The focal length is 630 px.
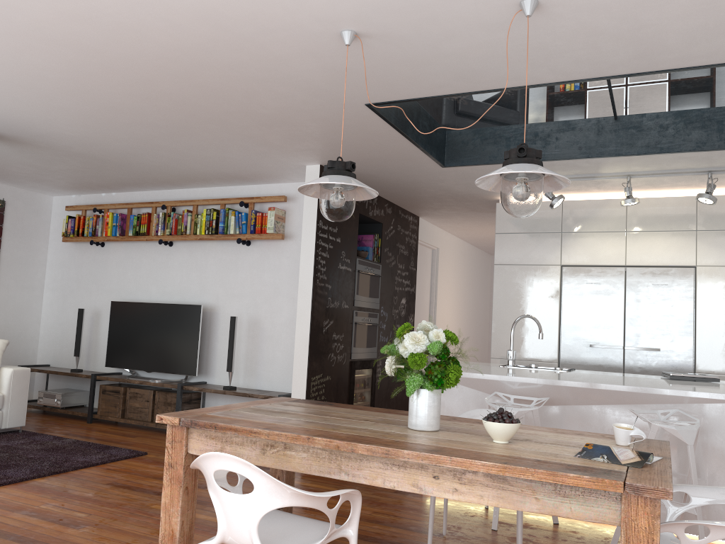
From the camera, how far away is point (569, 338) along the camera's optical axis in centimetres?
582

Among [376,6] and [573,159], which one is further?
[573,159]

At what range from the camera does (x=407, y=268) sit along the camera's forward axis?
23.8 feet

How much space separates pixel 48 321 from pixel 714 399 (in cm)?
687

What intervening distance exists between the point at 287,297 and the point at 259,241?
0.65m

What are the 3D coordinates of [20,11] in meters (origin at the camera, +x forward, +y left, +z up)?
(2.92, 1.59, 1.21)

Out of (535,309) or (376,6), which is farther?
(535,309)

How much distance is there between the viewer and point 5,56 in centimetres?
345

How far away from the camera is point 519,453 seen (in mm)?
2153

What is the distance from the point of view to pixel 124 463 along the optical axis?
4806 mm

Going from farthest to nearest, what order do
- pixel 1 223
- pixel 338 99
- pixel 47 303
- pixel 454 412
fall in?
1. pixel 47 303
2. pixel 1 223
3. pixel 454 412
4. pixel 338 99

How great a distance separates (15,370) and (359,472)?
460 centimetres

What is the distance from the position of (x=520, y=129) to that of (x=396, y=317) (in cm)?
274

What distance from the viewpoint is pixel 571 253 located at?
19.3 ft

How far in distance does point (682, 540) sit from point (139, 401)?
539cm

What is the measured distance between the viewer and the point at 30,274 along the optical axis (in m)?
7.33

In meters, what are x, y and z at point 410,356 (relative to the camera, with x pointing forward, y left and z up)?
(2.53, -0.19, -0.34)

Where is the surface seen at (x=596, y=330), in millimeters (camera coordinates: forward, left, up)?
(5733, -2136, -533)

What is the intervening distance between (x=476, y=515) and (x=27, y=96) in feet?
12.9

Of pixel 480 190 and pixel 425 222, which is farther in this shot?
pixel 425 222

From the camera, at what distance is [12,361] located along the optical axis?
7.14 m

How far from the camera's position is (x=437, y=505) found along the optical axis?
4130mm

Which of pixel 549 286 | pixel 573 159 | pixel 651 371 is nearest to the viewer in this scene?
pixel 573 159
